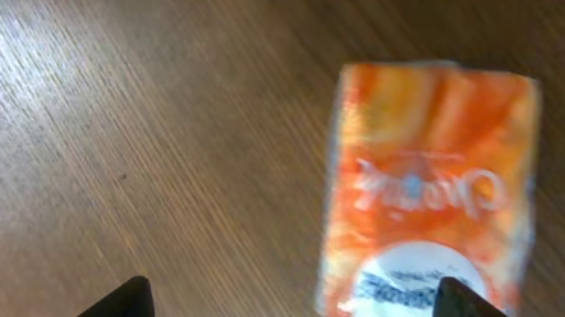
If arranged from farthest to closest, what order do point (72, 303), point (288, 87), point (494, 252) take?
point (72, 303)
point (288, 87)
point (494, 252)

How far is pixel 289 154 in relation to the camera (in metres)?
0.141

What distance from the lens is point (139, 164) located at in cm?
15.3

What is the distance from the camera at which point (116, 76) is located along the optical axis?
0.152 m

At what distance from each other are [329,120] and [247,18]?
0.147 ft

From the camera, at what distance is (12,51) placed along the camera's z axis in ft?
0.529

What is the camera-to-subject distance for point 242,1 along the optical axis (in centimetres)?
14.0

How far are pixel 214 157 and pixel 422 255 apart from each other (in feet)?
0.247

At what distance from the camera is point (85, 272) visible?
0.533ft

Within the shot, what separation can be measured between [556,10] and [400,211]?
76mm

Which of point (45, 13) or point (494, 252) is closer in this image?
point (494, 252)

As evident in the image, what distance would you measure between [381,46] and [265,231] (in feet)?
0.240

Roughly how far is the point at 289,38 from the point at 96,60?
7.3 centimetres

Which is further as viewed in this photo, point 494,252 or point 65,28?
point 65,28

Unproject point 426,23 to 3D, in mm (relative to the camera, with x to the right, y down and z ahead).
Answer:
(45, -42, 128)

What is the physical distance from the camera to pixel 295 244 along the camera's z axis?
5.63 inches

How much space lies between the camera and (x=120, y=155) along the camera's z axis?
155 mm

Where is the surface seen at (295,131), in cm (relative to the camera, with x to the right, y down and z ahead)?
(0.5, -0.9, 14.0)

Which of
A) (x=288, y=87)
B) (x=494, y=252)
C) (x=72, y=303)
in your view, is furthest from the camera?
(x=72, y=303)

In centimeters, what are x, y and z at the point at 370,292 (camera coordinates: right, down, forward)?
(2.6, 3.9, 12.3)

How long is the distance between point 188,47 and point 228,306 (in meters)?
0.093

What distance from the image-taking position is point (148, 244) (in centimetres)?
15.5

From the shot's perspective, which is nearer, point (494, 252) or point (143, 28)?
point (494, 252)
